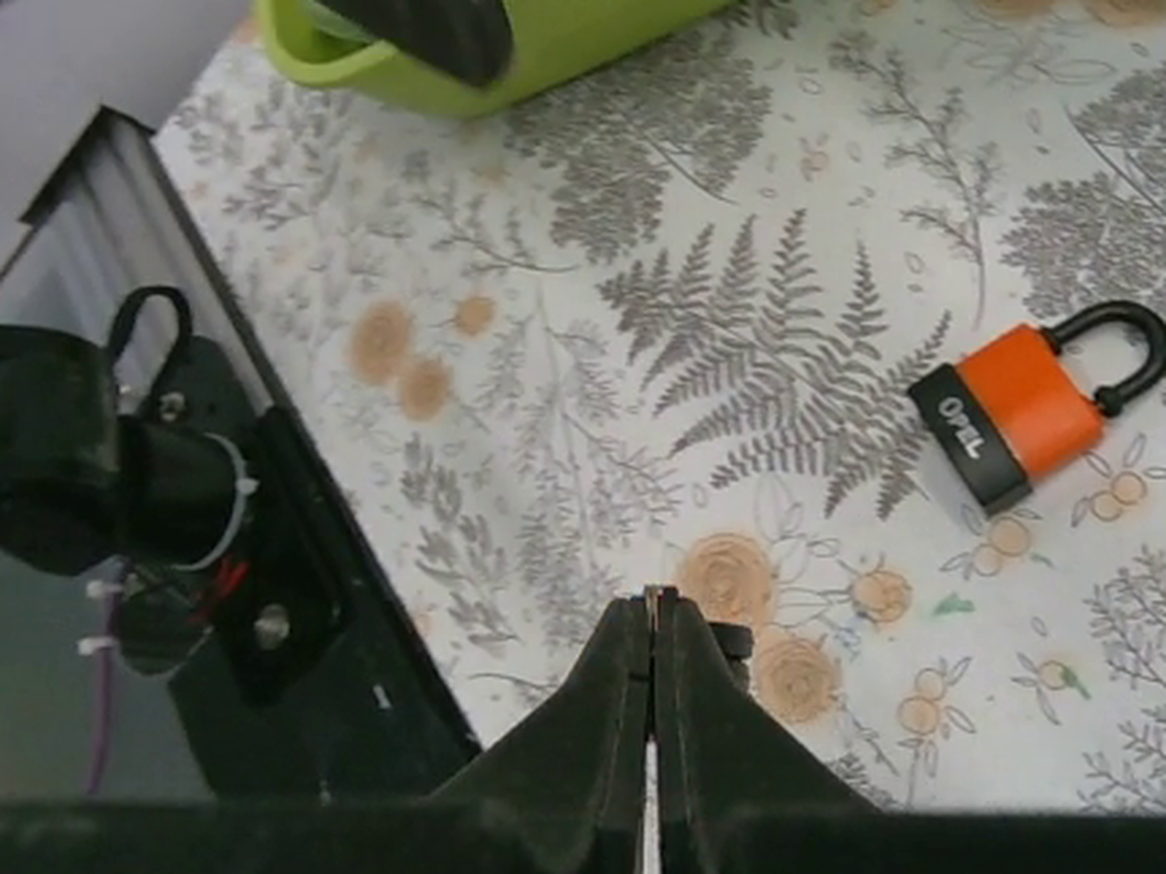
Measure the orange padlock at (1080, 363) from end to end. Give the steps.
Physical size ≈ 7.3 cm
Opposite edges: (947, 456), (1154, 313)
Apparent size = √((1154 - 947)² + (456 - 313)²) = 252 px
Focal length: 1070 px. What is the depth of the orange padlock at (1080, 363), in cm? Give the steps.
Depth = focal length · physical size / apparent size = 1070 · 7.3 / 252 = 31.0 cm
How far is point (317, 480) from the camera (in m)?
0.488
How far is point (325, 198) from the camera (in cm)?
53.0
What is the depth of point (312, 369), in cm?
50.6
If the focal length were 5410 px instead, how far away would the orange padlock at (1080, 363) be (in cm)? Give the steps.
Depth = focal length · physical size / apparent size = 5410 · 7.3 / 252 = 156.7 cm
